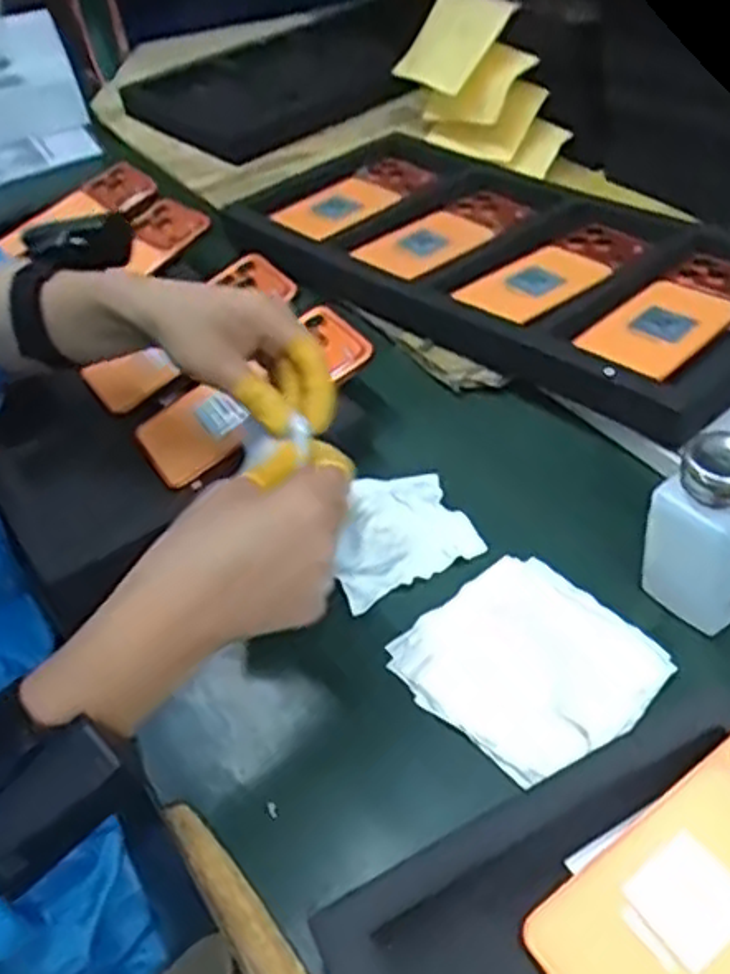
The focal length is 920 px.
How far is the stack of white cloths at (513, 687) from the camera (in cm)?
48.8
